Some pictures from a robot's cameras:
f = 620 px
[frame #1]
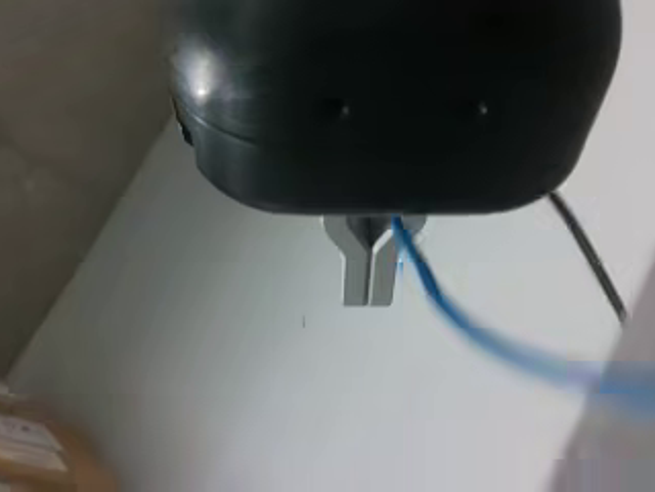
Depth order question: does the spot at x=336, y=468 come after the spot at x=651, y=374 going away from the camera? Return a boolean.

true

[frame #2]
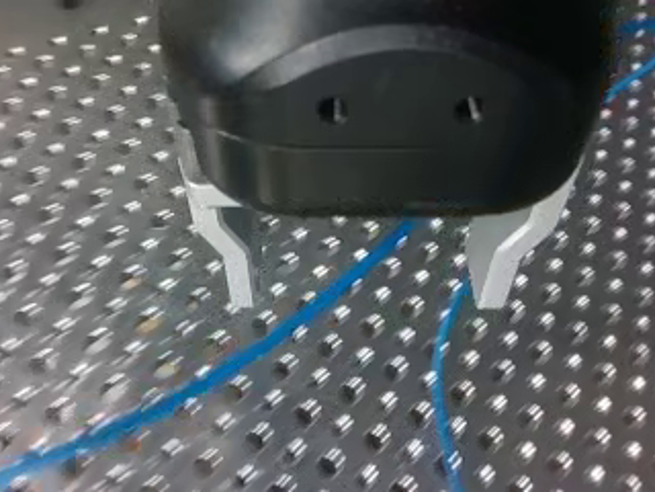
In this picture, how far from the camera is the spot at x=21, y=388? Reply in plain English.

Around 22.4 cm.

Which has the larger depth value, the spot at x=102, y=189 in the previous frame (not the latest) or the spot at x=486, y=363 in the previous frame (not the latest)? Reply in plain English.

I think the spot at x=102, y=189 in the previous frame (not the latest).

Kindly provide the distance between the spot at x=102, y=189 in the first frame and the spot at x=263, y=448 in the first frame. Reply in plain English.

My estimate is 132.5 cm.

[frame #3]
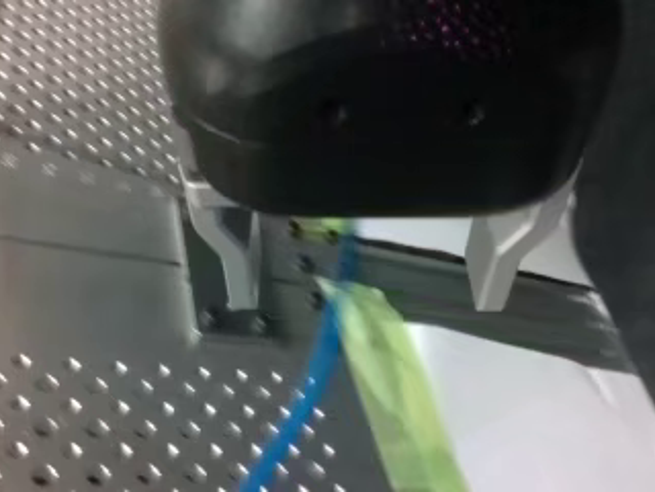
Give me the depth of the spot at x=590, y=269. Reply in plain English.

Approximately 61.3 cm.

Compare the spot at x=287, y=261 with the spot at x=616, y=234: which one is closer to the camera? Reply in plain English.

The spot at x=287, y=261.

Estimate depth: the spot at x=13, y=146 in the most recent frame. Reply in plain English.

The camera is 34.4 cm from the spot at x=13, y=146 in the most recent frame.

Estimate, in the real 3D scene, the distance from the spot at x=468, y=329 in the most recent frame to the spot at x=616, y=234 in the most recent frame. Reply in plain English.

approx 24.7 cm

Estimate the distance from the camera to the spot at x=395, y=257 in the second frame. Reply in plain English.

Roughly 27.3 cm from the viewpoint.

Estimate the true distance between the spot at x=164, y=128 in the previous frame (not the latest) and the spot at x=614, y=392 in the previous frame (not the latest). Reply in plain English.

Close to 22.7 cm.

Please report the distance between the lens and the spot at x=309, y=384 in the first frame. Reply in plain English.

The camera is 112.7 cm from the spot at x=309, y=384 in the first frame.

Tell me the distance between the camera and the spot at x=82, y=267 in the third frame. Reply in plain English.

Maybe 31.1 cm.

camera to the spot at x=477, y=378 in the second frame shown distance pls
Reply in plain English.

Close to 25.2 cm.

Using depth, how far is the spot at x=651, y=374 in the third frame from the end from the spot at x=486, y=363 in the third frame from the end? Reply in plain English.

About 73.9 cm, straight-line.

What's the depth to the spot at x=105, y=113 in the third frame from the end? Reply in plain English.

Roughly 209.8 cm from the viewpoint.

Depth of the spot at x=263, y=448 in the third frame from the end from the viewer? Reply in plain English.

It's roughly 111.5 cm from the lens.

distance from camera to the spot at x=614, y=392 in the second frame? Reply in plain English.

Depth: 25.8 cm.

